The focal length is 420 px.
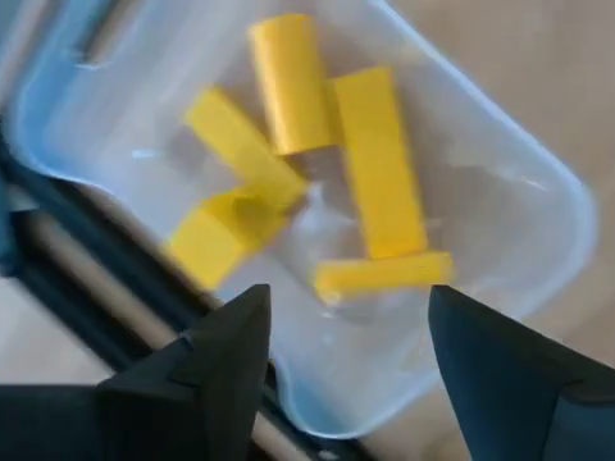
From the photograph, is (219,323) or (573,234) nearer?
(219,323)

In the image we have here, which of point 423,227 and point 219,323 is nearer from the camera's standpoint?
point 219,323

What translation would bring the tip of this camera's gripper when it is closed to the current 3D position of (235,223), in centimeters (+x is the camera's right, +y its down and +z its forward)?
(-4.5, -2.3, 7.7)

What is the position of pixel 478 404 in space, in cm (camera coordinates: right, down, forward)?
(3.4, 3.5, 8.2)

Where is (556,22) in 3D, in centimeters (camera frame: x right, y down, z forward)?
(11.5, -9.6, 18.7)

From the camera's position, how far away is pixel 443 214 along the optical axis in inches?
8.57

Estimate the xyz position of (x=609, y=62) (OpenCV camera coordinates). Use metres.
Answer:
(0.139, -0.077, 0.185)

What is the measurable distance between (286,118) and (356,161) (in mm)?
40

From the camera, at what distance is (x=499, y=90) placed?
0.20m

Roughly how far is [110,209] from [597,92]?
27.6 cm

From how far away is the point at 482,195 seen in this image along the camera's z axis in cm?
21.1

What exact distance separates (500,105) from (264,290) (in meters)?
0.16

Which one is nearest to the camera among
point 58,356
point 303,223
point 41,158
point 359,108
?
point 359,108

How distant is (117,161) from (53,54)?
0.224 feet

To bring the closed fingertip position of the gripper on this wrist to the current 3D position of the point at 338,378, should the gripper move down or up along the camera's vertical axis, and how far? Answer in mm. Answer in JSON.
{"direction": "down", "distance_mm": 71}

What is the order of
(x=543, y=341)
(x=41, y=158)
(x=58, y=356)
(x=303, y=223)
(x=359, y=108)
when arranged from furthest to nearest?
(x=58, y=356)
(x=41, y=158)
(x=303, y=223)
(x=359, y=108)
(x=543, y=341)

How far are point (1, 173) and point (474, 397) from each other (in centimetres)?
29.1

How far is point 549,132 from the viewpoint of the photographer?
197 mm

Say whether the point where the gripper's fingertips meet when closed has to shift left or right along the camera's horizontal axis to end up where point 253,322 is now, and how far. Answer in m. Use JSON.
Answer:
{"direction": "left", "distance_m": 0.024}

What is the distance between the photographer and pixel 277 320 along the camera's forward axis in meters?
0.26

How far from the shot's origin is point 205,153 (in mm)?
243

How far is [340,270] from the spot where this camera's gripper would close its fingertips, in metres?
0.10

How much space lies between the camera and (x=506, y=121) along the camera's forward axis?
7.91 inches

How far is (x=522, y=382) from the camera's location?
68 millimetres

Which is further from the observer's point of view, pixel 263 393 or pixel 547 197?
pixel 263 393

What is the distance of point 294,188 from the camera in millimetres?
215

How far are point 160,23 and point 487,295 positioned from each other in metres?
0.23
